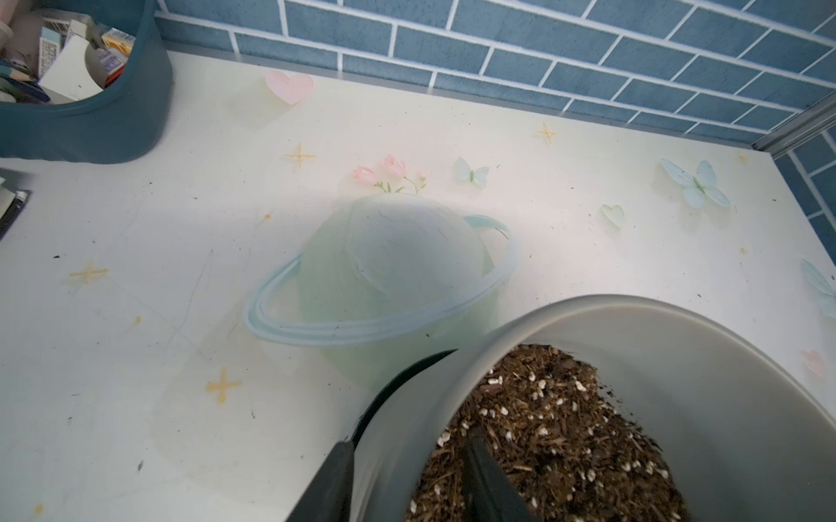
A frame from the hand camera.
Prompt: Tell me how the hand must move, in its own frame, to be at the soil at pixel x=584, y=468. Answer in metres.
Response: Move the gripper 0.087m right, 0.054m down and 0.027m forward.

